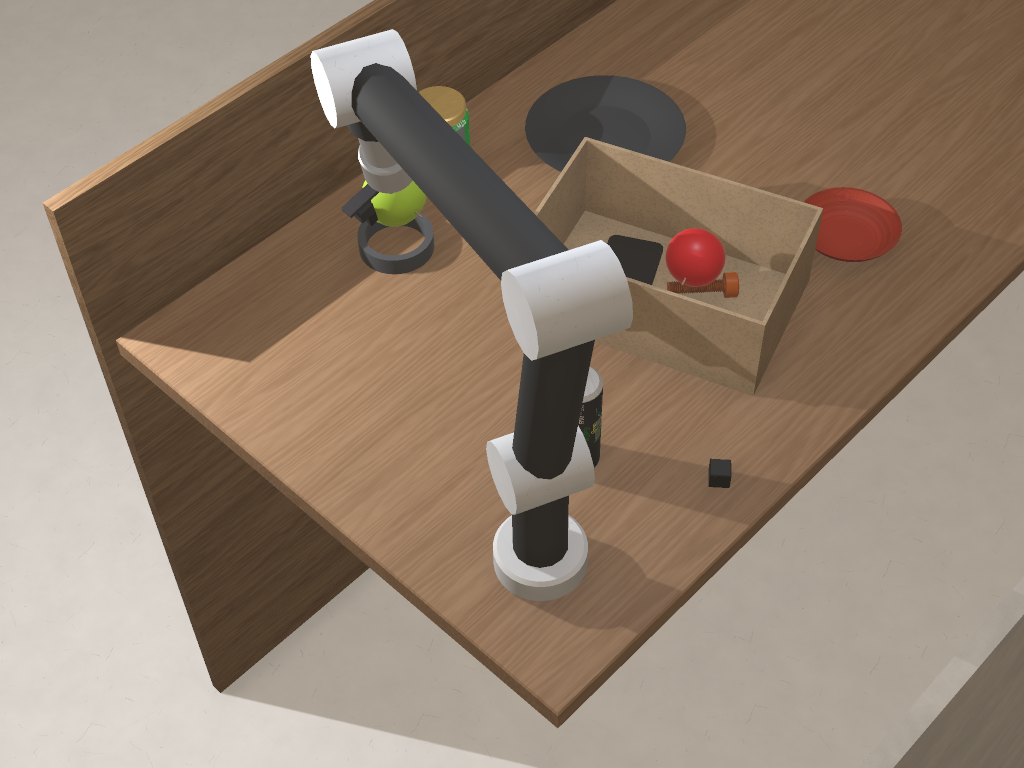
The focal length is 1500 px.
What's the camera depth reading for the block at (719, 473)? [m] It's 1.61 meters away.
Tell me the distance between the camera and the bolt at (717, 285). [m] It's about 1.79 meters away.
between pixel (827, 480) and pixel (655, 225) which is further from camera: Pixel (827, 480) is farther.
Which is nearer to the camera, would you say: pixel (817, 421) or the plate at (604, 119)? Pixel (817, 421) is closest.
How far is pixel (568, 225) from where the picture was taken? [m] I'd say 1.86 meters.
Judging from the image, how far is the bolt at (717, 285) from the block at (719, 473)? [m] Roughly 0.28 meters.
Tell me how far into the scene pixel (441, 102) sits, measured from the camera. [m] I'd estimate 1.89 meters.
